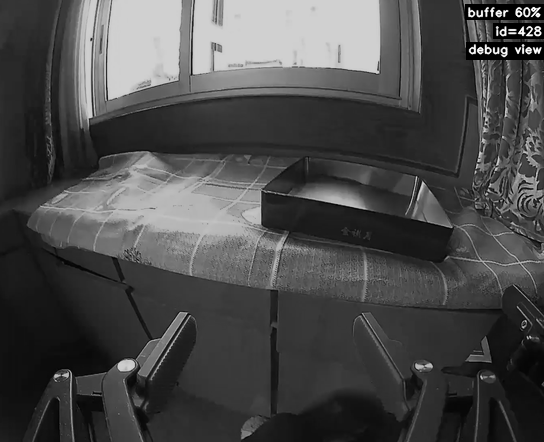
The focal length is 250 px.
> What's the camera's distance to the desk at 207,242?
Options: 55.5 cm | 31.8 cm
31.8 cm
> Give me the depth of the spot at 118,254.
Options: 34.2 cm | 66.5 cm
34.2 cm
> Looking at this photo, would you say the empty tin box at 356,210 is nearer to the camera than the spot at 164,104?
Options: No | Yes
Yes
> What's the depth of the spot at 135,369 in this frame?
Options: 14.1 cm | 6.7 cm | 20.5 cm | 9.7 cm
6.7 cm
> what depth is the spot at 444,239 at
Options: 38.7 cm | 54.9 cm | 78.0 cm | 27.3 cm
27.3 cm
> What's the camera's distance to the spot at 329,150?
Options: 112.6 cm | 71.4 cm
71.4 cm
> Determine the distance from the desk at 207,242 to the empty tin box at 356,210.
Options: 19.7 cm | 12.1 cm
19.7 cm
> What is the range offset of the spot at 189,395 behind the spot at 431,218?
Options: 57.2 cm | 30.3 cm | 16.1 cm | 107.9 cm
30.3 cm
